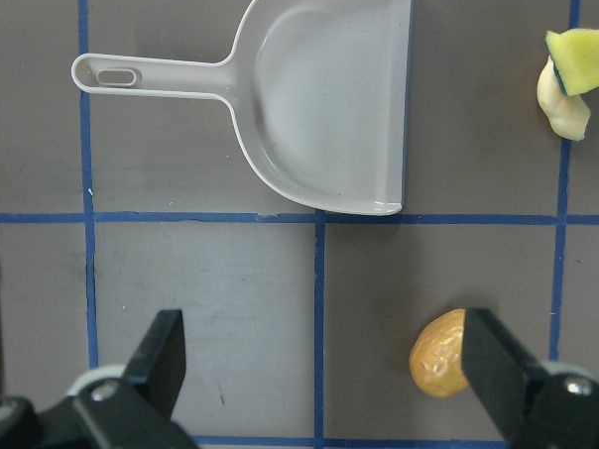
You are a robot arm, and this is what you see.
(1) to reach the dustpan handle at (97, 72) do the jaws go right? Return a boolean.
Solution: False
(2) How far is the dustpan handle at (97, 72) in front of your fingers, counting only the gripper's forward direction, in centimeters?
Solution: 25 cm
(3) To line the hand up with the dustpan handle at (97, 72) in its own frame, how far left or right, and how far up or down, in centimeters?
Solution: 18 cm left, 10 cm up
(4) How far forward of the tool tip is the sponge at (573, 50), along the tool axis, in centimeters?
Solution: 27 cm
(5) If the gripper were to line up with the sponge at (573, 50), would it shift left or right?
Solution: Right
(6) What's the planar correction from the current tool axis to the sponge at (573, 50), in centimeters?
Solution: 23 cm right, 12 cm up
